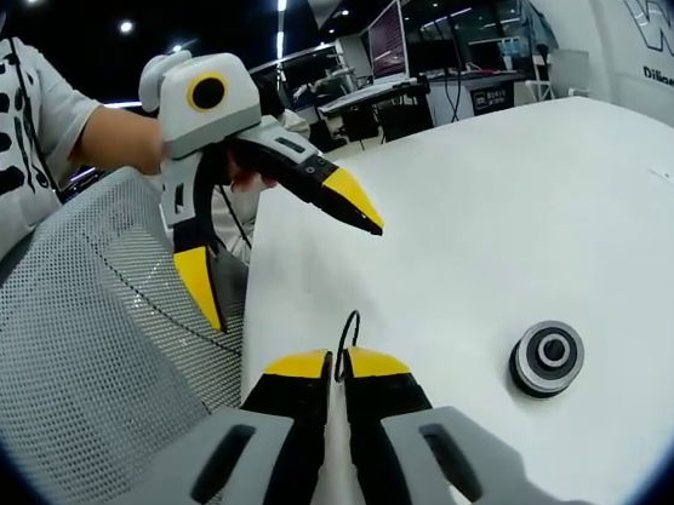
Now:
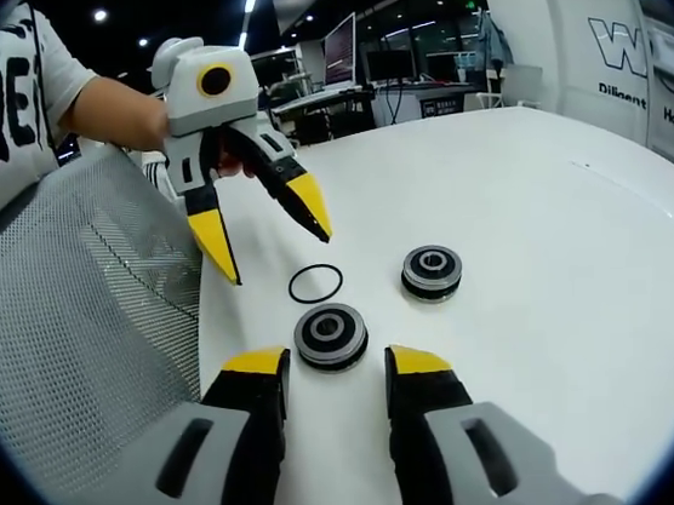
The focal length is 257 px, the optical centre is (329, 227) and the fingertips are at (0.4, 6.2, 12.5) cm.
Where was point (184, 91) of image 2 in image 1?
[175, 109]
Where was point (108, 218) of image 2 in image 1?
[126, 254]
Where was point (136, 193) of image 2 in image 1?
[155, 221]
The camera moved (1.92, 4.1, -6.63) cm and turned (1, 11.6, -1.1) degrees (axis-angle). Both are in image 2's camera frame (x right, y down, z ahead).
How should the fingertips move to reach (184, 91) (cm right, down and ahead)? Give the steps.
Match in image 1: (175, 109)
Lens distortion: too large to triangulate
Estimated depth ≈ 14.1 cm
Right of the camera ≈ -10.2 cm
Down from the camera ≈ -9.6 cm
Offset = (right, down, depth) - fingertips = (-10.2, -9.6, 14.1) - (0.4, 6.2, 12.5) = (-10.6, -15.8, 1.6) cm
Between the fingers? no
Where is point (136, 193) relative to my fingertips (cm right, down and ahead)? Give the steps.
Match in image 1: (155, 221)
Lens distortion: too large to triangulate
Estimated depth ≈ 22.7 cm
Right of the camera ≈ -21.7 cm
Down from the camera ≈ -3.9 cm
Offset = (right, down, depth) - fingertips = (-21.7, -3.9, 22.7) - (0.4, 6.2, 12.5) = (-22.1, -10.1, 10.2) cm
Between the fingers? no
